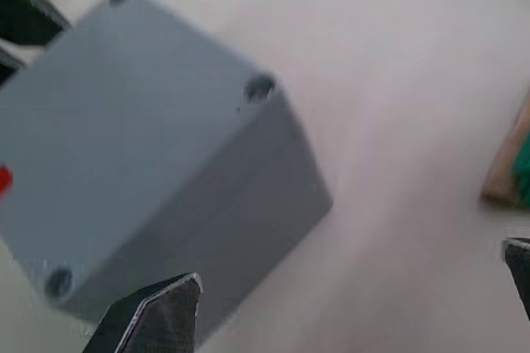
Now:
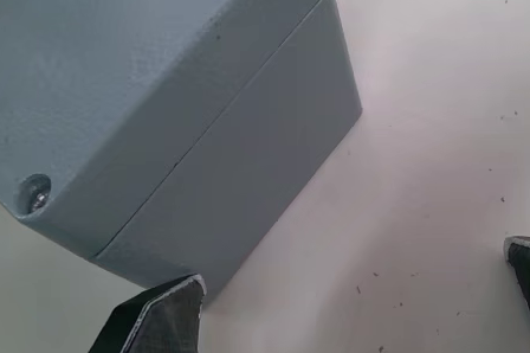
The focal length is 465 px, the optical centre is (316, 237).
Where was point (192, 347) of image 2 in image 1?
on the gripper
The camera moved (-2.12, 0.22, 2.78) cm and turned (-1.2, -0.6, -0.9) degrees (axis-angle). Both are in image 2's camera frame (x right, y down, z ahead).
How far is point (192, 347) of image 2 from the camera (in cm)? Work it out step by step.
Same point in image 1: it moves with the camera, so can't triangulate
Depth by eye ≈ 9.0 cm
